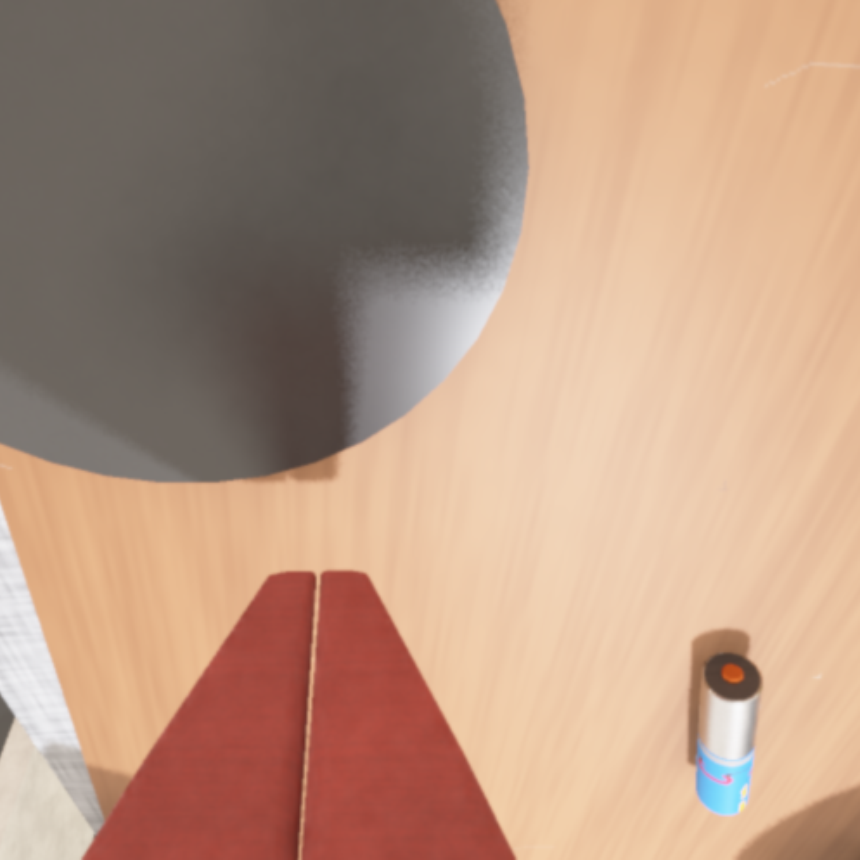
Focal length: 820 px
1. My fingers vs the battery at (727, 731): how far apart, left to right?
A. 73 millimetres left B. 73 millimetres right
B. 73 millimetres right
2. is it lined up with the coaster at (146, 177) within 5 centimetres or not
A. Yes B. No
B. No
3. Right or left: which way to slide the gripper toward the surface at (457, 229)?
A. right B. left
A. right
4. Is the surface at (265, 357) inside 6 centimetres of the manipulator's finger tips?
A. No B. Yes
B. Yes
